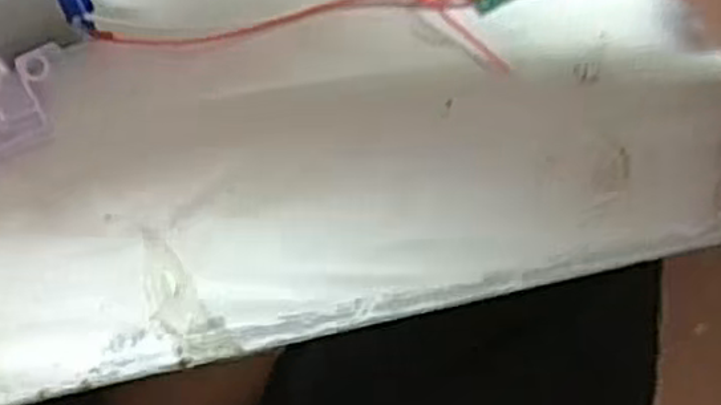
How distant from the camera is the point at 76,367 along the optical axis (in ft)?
0.748

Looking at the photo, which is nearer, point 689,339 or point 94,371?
point 94,371

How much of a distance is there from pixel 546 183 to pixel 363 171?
0.049 metres

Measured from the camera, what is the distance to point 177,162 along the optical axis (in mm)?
237

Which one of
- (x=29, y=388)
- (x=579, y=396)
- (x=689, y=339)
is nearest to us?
(x=29, y=388)

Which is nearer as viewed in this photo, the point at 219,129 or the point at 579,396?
the point at 219,129

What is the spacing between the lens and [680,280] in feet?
3.257

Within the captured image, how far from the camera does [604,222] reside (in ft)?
0.816

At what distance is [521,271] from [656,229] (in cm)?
3.7

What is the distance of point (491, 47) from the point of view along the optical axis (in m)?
0.251

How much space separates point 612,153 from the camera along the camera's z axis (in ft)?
0.827

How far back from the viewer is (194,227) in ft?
0.776

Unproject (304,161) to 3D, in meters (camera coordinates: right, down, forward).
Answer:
(-0.015, -0.011, 0.242)

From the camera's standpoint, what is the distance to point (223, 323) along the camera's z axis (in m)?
0.234

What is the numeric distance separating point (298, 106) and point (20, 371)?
0.330ft

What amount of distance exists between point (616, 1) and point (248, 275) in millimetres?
123

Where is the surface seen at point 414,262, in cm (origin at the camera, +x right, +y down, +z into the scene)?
(1.4, 1.6, 24.1)

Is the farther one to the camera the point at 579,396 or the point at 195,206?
the point at 579,396

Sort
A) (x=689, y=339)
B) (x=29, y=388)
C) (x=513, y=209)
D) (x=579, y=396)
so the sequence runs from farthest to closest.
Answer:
(x=689, y=339)
(x=579, y=396)
(x=513, y=209)
(x=29, y=388)

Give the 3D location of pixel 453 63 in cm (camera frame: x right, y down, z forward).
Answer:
(2.4, -3.7, 24.9)

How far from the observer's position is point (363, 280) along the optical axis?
0.239 m

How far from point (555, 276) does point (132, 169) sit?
115 millimetres
